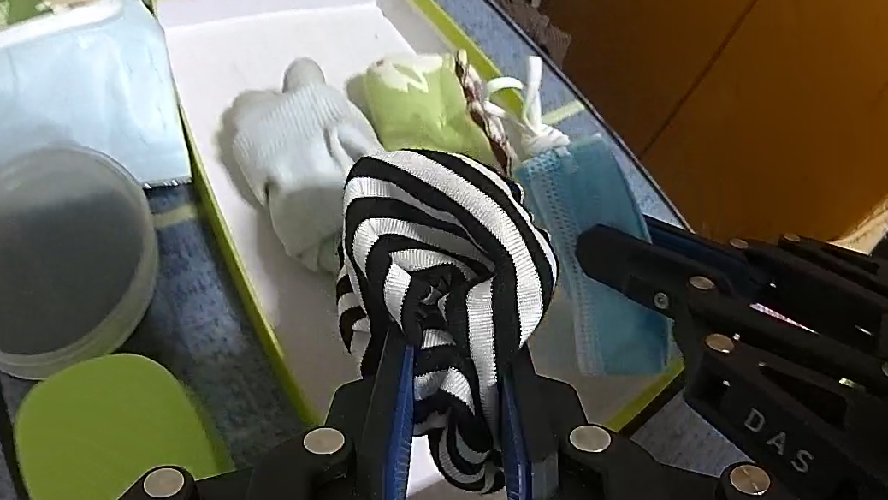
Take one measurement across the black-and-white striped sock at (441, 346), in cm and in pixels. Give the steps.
Actual size: about 7.0 cm
Edge pixels: (433, 455), (456, 154)
Size in the image = sqrt((456 - 433)^2 + (455 - 154)^2) = 302 px
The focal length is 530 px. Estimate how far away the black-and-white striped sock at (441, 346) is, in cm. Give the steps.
Depth = focal length * actual size / size in the image = 530 * 7.0 / 302 = 12.3 cm
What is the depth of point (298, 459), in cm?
7.3
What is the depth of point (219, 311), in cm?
17.6
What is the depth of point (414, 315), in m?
0.11
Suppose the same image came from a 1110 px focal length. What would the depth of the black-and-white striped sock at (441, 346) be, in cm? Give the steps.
Depth = focal length * actual size / size in the image = 1110 * 7.0 / 302 = 25.7 cm
